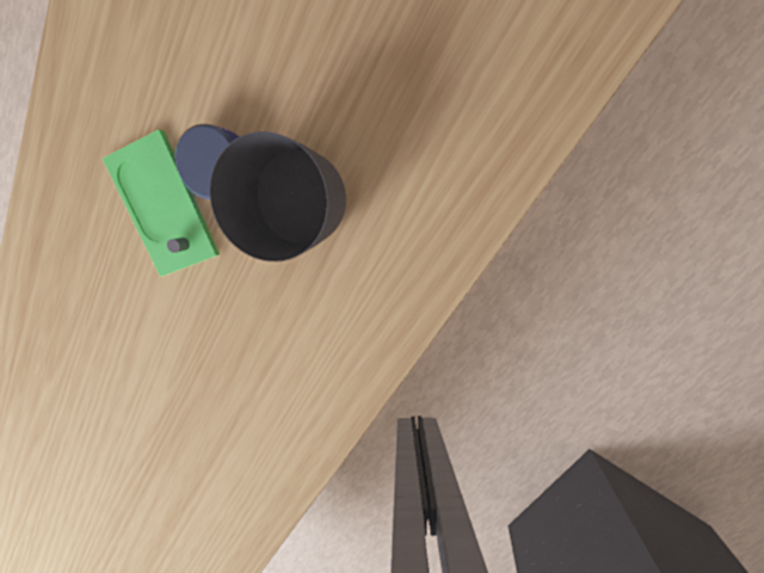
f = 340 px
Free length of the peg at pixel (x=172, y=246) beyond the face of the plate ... 1.9cm
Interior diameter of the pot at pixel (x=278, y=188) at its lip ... 12.5cm
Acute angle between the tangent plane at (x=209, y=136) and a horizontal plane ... 0°
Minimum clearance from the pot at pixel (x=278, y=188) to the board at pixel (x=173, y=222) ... 8.1cm
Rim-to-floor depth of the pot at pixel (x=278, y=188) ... 8.5cm
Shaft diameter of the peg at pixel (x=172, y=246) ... 1.9cm
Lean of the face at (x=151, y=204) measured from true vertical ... 90°
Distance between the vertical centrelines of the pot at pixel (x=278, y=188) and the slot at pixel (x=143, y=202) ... 21.8cm
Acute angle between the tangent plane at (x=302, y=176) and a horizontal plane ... 0°
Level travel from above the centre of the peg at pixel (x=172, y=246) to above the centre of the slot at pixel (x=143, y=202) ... 7.4cm
